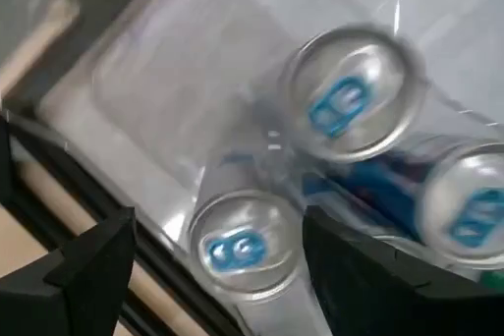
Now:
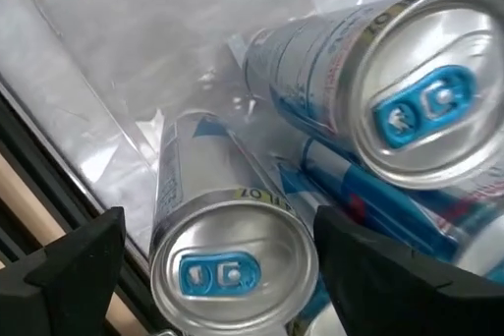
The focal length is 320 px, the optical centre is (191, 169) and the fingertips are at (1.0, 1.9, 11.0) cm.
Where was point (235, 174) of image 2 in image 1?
[242, 181]
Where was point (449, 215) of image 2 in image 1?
[414, 176]
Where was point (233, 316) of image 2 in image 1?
[257, 283]
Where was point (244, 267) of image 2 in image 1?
[253, 242]
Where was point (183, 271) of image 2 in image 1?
[210, 251]
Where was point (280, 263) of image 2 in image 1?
[281, 236]
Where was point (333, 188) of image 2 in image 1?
[345, 185]
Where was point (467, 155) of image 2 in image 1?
[392, 130]
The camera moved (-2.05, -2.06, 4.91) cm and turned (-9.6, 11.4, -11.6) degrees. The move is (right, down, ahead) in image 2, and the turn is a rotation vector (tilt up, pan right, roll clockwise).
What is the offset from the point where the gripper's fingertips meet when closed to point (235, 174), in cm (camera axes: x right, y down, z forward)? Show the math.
Same point in image 1: (242, 181)
Lens distortion: small
Without the rotation = (242, 181) rotated by (9.6, -11.4, 11.6) degrees = (180, 131)
Disparity in x = 180 - 235 = -55 px
Pixels from centre = 180 - 191 = -11 px
Depth = (focal length * move right - pixels from centre * move ahead) / disparity = (320 * (-2.05) - (-11) * 4.91) / (-55) = (-656 - (-54.01)) / (-55) = -601.99 / (-55) = 10.9 cm
Right of the camera = (x - centre x) * depth / focal length = (235 - 191) * 10.9 / 320 = 1.5 cm
Down from the camera = (y - centre y) * depth / focal length = (174 - 169) * 10.9 / 320 = 0.2 cm
From the fingertips = (right, down, depth) - fingertips = (1.5, 0.2, 10.9) - (1.0, 1.9, 11.0) = (0.5, -1.7, -0.1) cm
Would closing now pinch that exact spot? maybe
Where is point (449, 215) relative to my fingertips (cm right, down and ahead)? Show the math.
Same point in image 1: (414, 176)
Lens distortion: small
Without the rotation = (414, 176) rotated by (9.6, -11.4, 11.6) degrees = (330, 159)
Disparity in x = 330 - 449 = -119 px
Pixels from centre = 330 - 191 = 139 px
Depth = (focal length * move right - pixels from centre * move ahead) / disparity = (320 * (-2.05) - 139 * 4.91) / (-119) = (-656 - 682.49) / (-119) = -1338.49 / (-119) = 11.2 cm
Right of the camera = (x - centre x) * depth / focal length = (449 - 191) * 11.2 / 320 = 9.0 cm
Down from the camera = (y - centre y) * depth / focal length = (215 - 169) * 11.2 / 320 = 1.6 cm
From the fingertips = (right, down, depth) - fingertips = (9.0, 1.6, 11.2) - (1.0, 1.9, 11.0) = (8.0, -0.3, 0.2) cm
Would closing now pinch that exact spot? no
